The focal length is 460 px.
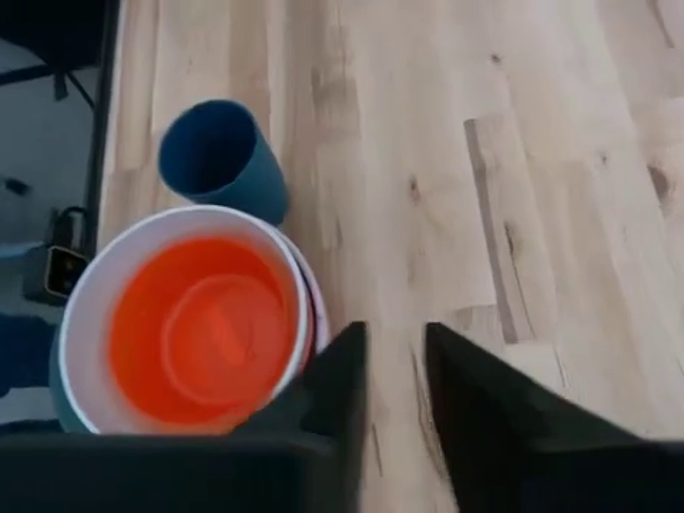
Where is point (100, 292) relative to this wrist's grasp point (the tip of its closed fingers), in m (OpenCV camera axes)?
(-0.167, 0.004, 0.187)

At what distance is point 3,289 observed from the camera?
63.40 inches

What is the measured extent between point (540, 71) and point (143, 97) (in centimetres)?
40.1

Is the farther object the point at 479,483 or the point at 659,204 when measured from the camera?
the point at 659,204

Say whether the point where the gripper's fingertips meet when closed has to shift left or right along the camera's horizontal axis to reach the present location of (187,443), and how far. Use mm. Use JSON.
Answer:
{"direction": "left", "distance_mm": 24}

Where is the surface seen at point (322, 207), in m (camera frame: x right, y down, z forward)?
(-0.017, -0.043, 0.411)

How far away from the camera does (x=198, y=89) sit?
0.487 metres

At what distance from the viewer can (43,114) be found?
6.290 ft

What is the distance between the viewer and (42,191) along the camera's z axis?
1780mm

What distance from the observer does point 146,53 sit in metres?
0.522

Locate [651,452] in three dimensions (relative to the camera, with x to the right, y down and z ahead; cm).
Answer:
(2.5, 1.6, 3.6)

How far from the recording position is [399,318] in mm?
365

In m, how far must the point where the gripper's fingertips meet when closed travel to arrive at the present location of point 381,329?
0.260

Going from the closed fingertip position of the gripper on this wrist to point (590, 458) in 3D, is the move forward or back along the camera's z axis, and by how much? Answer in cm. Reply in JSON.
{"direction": "back", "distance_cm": 6.5}

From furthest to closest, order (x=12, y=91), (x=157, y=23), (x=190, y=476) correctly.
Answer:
(x=12, y=91), (x=157, y=23), (x=190, y=476)

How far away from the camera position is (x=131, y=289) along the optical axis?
0.309 metres

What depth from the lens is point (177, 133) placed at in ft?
1.143

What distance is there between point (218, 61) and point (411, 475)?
1.436 feet

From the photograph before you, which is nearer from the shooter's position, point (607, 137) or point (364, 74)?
point (607, 137)

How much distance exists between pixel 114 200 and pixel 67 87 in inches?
72.93

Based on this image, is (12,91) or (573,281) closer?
(573,281)

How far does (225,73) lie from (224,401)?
13.48 inches

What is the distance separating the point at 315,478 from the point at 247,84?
48.8 centimetres

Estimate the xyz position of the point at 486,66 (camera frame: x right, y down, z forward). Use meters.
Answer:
(0.131, -0.172, 0.417)

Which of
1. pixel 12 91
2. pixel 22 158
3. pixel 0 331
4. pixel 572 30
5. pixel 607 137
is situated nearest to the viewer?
pixel 607 137

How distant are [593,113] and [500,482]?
39.8cm

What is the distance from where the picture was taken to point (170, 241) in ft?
1.014
